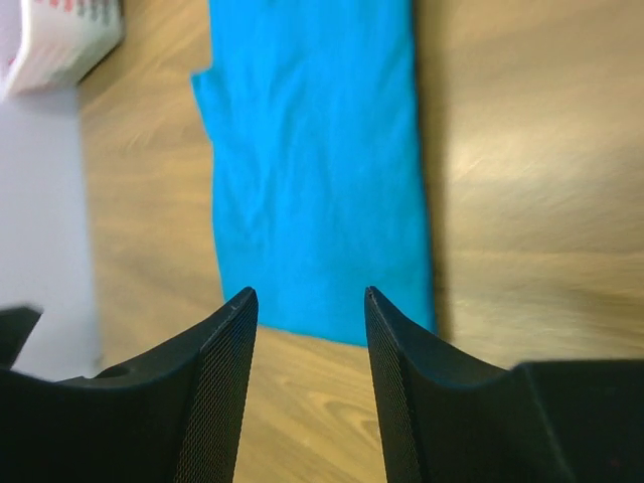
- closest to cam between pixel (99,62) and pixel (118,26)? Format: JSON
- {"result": "pixel (118,26)"}
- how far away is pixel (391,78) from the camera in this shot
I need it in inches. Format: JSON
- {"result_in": 7.9}
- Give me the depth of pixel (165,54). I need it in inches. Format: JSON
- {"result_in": 15.7}
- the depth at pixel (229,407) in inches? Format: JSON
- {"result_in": 4.2}
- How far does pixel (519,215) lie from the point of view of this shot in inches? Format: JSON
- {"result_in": 6.7}
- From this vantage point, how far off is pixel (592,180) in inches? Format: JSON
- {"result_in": 5.9}
